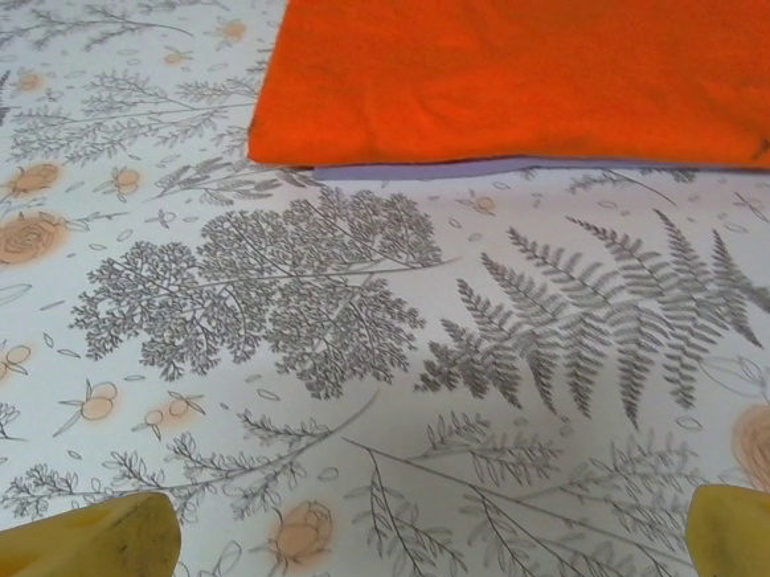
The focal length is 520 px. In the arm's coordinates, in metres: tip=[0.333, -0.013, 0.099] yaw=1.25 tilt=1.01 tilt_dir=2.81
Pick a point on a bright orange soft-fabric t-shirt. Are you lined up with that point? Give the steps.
Bright orange soft-fabric t-shirt: pixel (375, 80)
Where the gripper would land, going straight down: (429, 572)
Error right in the picture ≈ -0.022 m
Error up in the picture ≈ 0.197 m
Picture right, in the arm's axes = (cos(yaw), sin(yaw)) = (cos(1.25), sin(1.25)) = (0.315, 0.949)
Picture up, in the arm's axes = (-sin(yaw), cos(yaw)) = (-0.949, 0.315)
Move = error right × picture right + error up × picture up = -0.022 × (0.315, 0.949) + 0.197 × (-0.949, 0.315) = (-0.194, 0.041) m
New position = tip + move = (0.333, -0.013) + (-0.194, 0.041) = (0.139, 0.028) m
Distance to move = √((-0.194)² + 0.041²) = 0.198 m
Lined up (within 0.02 m)? 0.198 ≥ 0.02, so no
